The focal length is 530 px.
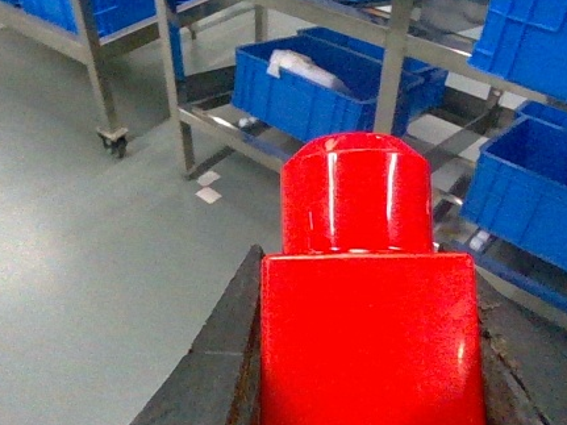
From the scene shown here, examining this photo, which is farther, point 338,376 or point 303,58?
point 303,58

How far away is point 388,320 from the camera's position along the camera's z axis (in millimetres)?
75

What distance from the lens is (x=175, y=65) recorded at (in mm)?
1399

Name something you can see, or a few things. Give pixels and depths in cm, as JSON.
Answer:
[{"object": "red block", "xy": [369, 346], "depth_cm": 7.4}, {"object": "shelf", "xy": [401, 30], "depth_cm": 87.7}]

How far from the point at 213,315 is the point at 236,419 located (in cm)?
1.7

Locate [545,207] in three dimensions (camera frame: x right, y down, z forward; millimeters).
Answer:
(515, -10, 1035)

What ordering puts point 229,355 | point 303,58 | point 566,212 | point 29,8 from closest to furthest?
1. point 229,355
2. point 566,212
3. point 303,58
4. point 29,8

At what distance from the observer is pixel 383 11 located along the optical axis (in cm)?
114.0

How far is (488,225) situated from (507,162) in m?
0.16

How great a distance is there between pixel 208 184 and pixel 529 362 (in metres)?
1.59

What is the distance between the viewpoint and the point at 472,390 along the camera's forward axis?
7.5 centimetres

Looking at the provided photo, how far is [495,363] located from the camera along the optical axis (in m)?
0.07

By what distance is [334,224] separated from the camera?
0.271 feet

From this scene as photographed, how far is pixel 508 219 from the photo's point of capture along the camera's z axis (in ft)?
3.59

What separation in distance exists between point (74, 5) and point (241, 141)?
59.2 centimetres

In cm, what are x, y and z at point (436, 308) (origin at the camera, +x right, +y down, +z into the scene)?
(2.2, 1.4, 7.5)

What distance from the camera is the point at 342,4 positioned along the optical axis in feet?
3.25

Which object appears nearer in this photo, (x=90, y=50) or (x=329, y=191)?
(x=329, y=191)
